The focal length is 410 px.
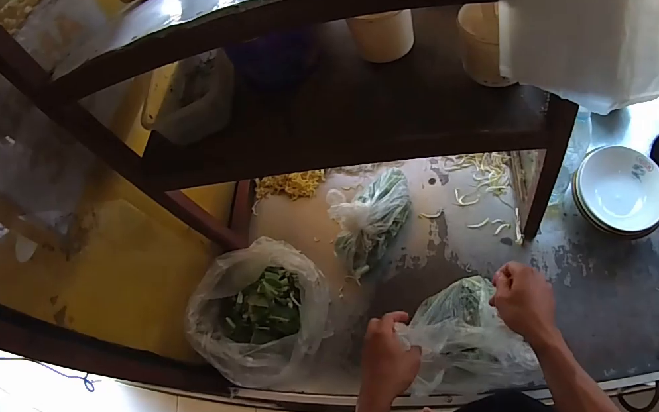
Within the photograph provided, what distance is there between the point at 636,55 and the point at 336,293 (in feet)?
1.88

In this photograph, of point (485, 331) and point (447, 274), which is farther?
point (447, 274)

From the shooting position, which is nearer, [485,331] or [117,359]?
[485,331]

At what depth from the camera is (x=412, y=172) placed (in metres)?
0.74

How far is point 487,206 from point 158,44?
572mm

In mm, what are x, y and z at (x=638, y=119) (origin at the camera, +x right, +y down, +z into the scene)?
(656, -201, 687)

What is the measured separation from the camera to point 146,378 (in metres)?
0.64

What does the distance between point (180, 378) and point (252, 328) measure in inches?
6.99

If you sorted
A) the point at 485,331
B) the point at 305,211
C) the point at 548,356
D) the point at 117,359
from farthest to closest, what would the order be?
1. the point at 305,211
2. the point at 117,359
3. the point at 485,331
4. the point at 548,356

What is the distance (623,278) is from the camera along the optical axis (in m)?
0.53

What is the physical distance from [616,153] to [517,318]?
1.238ft

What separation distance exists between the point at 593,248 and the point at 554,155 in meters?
0.28

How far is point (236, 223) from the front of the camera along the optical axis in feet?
2.57

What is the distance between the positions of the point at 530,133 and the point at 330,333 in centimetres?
45.0

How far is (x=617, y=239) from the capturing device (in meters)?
0.56

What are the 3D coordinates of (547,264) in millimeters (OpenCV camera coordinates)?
(351, 95, 591)

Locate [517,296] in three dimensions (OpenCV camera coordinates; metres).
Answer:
(0.216, 0.106, 0.433)

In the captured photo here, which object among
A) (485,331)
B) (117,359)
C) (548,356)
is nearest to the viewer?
(548,356)

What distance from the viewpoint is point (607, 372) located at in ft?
1.57

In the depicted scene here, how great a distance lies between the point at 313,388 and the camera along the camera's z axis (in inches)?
25.30

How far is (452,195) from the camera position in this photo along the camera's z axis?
2.275 ft

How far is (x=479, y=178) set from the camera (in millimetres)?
695
